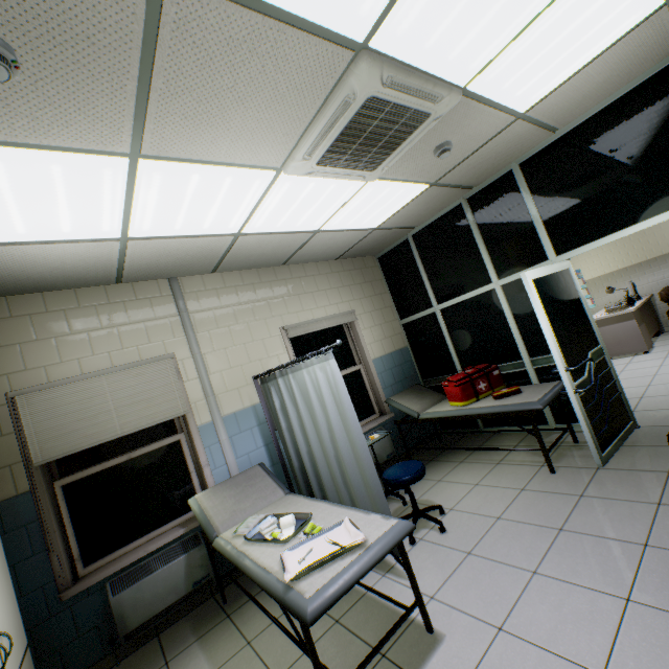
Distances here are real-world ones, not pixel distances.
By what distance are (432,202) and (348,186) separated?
64.8 inches

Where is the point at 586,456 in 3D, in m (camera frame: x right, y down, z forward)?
(2.59, 1.25, 3.43)

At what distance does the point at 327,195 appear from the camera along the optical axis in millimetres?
3221

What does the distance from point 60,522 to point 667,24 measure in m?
6.22

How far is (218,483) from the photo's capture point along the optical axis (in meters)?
3.38

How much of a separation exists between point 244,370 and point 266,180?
226 cm

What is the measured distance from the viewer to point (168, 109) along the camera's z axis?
174cm

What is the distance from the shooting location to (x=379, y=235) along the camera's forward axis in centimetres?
493

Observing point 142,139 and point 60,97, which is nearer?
point 60,97

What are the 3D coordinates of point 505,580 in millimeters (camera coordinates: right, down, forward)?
(1153, 1660, 2256)

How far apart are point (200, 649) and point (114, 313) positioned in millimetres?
3069

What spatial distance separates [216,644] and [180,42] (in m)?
3.87

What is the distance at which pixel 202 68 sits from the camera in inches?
62.6

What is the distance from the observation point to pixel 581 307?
3719 mm

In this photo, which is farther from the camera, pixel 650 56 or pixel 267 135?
pixel 650 56

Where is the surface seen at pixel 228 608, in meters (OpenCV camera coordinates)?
(-0.95, 2.46, 3.00)

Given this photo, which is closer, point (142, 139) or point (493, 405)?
point (142, 139)

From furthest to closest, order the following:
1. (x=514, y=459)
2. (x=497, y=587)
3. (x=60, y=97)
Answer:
(x=514, y=459), (x=497, y=587), (x=60, y=97)

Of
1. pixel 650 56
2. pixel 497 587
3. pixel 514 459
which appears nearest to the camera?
pixel 497 587

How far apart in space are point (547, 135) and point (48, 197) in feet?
14.7

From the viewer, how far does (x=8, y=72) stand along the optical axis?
1266mm

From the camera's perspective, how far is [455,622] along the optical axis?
2.08 metres

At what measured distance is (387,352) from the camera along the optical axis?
5.50 m
